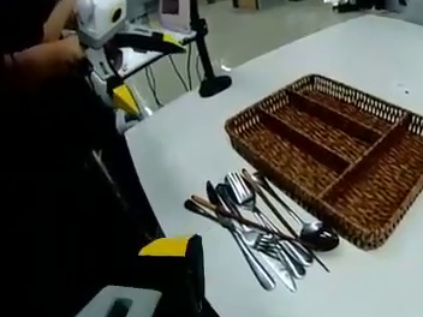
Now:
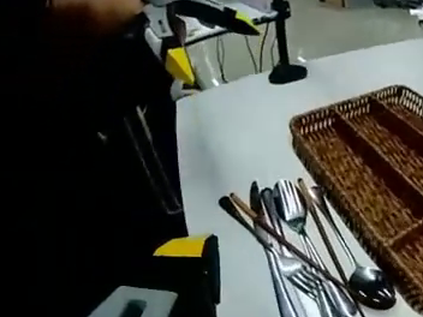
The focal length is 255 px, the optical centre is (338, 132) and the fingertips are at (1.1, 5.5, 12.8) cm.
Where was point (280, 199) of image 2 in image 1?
[231, 189]
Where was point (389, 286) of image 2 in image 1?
[329, 229]
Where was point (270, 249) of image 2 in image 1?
[235, 230]
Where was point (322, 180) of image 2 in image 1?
[260, 165]
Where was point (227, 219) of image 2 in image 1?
[195, 217]
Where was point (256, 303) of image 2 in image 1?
[235, 274]
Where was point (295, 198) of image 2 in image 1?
[242, 185]
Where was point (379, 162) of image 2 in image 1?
[302, 140]
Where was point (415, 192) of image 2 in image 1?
[335, 156]
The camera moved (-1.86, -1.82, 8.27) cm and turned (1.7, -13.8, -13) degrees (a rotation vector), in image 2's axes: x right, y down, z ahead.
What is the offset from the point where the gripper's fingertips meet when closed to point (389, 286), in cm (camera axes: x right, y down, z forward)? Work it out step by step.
In image 1: (329, 229)
Lens distortion: too large to triangulate
Depth ≈ 21.5 cm
Right of the camera ≈ 5.1 cm
Down from the camera ≈ 15.3 cm
Offset = (right, down, depth) - fingertips = (5.1, 15.3, 21.5) - (1.1, 5.5, 12.8) = (4.0, 9.8, 8.7) cm
Is that point where the fingertips would close? no
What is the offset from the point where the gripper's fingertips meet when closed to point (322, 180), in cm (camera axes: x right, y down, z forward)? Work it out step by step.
In image 1: (260, 165)
Lens distortion: small
Corrected for the turn = (260, 165) rotated by (-1.7, 13.8, 13) degrees = (317, 160)
Parallax in y = 160 - 180 = -20 px
Pixels from centre = 160 - 132 = 28 px
Depth = (focal length · move down - pixels from centre · move ahead) / parallax = (255 · (-1.82) - 28 · 8.27) / (-20) = (-464.1 - 231.56) / (-20) = -695.66 / (-20) = 34.8 cm
Right of the camera ≈ -2.2 cm
Down from the camera ≈ 6.8 cm
Offset = (right, down, depth) - fingertips = (-2.2, 6.8, 34.8) - (1.1, 5.5, 12.8) = (-3.3, 1.3, 22.0) cm
Is that point where the fingertips would close? no
